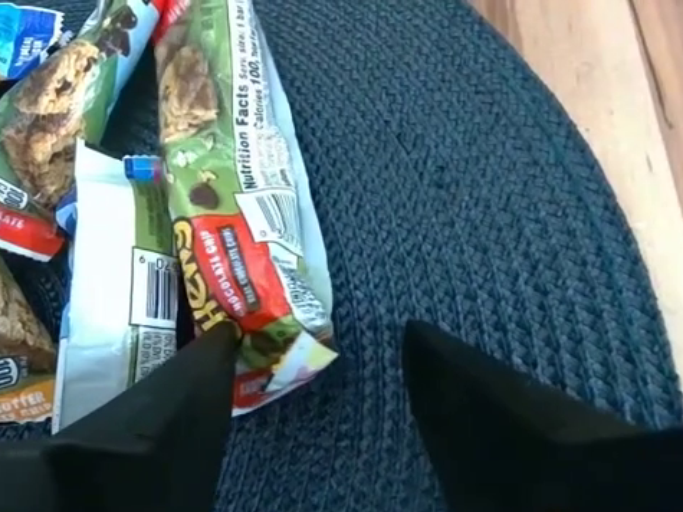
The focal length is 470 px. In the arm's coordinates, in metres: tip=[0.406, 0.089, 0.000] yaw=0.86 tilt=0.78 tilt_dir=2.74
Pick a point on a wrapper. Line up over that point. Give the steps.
Wrapper: at (248, 239)
Where the gripper would land: (317, 339)
Offset right in the image: about -0.012 m
Offset up in the image: about 0.020 m
Image right, in the arm's axes = (cos(yaw), sin(yaw)) = (cos(0.86), sin(0.86)) = (0.652, 0.758)
Image up, in the arm's axes = (-sin(yaw), cos(yaw)) = (-0.758, 0.652)
Move = offset right * image right + offset up * image up = -0.012 * (0.652, 0.758) + 0.020 * (-0.758, 0.652) = (-0.023, 0.004) m
Target = tip + move = (0.406, 0.089) + (-0.023, 0.004) = (0.383, 0.093) m
Length of the move = sqrt((-0.023)^2 + 0.004^2) = 0.023 m
Lined up before moving (within 0.02 m)? 0.023 >= 0.02, so no
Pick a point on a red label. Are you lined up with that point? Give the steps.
Red label: at (20, 232)
Where the gripper would land: (317, 339)
Offset right in the image: about -0.086 m
Offset up in the image: about 0.035 m
Image right, in the arm's axes = (cos(yaw), sin(yaw)) = (cos(0.86), sin(0.86)) = (0.652, 0.758)
Image up, in the arm's axes = (-sin(yaw), cos(yaw)) = (-0.758, 0.652)
Move = offset right * image right + offset up * image up = -0.086 * (0.652, 0.758) + 0.035 * (-0.758, 0.652) = (-0.083, -0.042) m
Target = tip + move = (0.406, 0.089) + (-0.083, -0.042) = (0.323, 0.047) m
Length of the move = sqrt((-0.083)^2 + (-0.042)^2) = 0.093 m
Lined up (within 0.02 m)? 0.093 >= 0.02, so no
